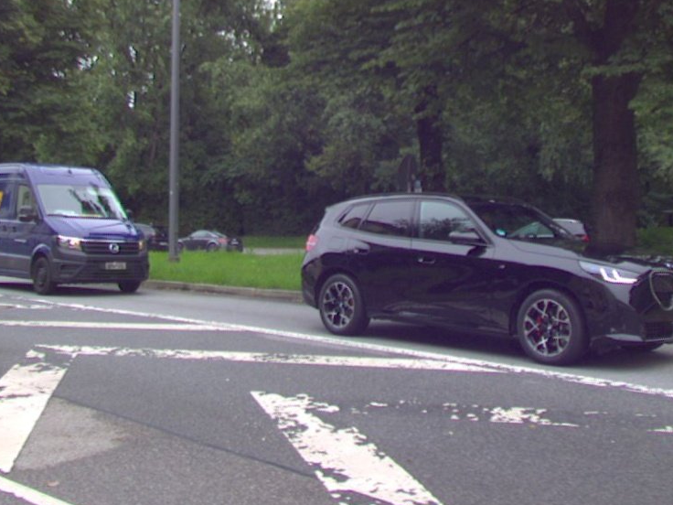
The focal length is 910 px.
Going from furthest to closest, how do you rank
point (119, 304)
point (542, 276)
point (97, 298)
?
1. point (97, 298)
2. point (119, 304)
3. point (542, 276)

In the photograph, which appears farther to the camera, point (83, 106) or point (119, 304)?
point (83, 106)

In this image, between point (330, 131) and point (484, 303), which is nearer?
point (484, 303)

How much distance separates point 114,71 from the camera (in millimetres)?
54477

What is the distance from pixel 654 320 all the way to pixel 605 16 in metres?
9.11

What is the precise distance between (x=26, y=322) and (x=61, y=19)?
22.6 m

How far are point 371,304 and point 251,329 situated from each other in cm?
150

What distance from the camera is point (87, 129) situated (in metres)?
29.3

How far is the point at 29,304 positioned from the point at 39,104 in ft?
48.3

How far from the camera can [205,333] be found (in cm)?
1076

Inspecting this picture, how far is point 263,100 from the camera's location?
163 ft

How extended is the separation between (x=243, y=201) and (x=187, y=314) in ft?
147

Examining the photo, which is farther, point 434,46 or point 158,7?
point 158,7

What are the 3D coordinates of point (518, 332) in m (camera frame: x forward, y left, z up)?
(9.10, -1.78, -0.76)

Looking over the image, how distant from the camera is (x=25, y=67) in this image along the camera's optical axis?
30.3m

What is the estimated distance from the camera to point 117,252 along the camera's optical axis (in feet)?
57.6

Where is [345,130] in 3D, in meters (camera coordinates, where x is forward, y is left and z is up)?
(44.47, -0.38, 5.83)

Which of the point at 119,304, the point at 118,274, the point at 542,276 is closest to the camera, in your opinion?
the point at 542,276

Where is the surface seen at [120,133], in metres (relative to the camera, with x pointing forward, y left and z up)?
(59.15, 14.19, 7.62)

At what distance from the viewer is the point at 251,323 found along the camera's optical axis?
12.0 m

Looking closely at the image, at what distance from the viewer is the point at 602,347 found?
9.98 meters

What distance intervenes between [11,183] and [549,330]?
41.8ft

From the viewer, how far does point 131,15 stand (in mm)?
53378
